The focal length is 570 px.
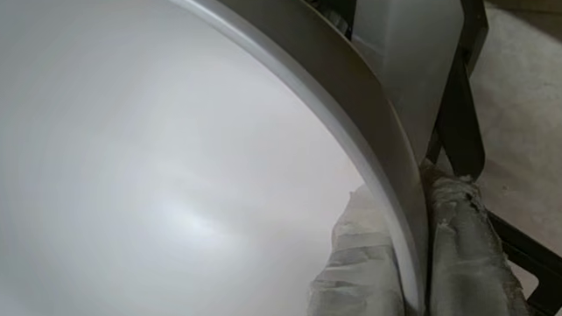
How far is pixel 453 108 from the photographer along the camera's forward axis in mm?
496

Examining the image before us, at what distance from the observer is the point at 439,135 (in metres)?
0.51

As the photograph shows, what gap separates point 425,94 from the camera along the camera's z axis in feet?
1.60

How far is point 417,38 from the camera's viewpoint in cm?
46.3

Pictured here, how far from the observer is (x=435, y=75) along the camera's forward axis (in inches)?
18.91

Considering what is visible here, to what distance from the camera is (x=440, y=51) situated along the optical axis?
46.8 cm

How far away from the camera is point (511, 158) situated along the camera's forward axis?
2.324 feet

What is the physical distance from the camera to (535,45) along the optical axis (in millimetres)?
639

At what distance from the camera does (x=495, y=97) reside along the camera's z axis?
686mm
